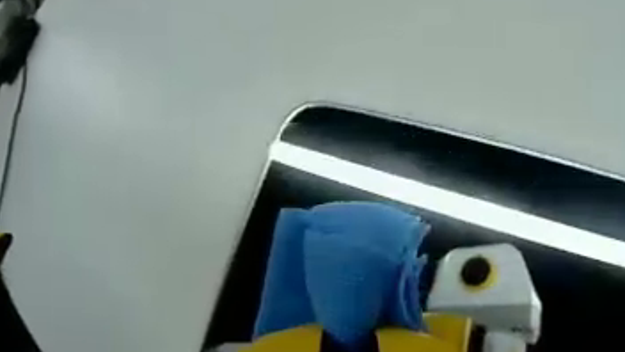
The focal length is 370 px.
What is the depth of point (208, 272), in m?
0.165
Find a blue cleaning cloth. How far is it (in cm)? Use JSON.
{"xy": [347, 262], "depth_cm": 10.8}
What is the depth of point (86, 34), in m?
0.298
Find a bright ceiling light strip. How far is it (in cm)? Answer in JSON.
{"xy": [405, 191], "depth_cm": 13.7}
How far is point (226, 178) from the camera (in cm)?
17.7
